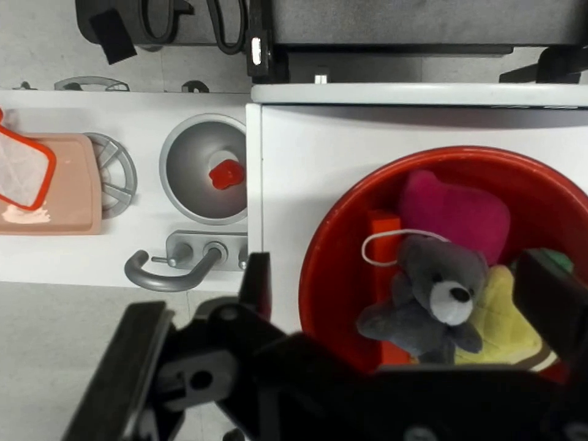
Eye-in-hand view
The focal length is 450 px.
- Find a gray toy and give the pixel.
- x=422, y=303
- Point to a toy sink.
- x=185, y=178
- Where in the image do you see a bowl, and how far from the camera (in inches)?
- x=339, y=270, 9.8 in
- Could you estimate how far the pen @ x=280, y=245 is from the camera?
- I can't tell, because I don't see any pen.
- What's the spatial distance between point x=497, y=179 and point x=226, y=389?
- 7.1 in
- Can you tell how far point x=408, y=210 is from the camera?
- 9.0 in
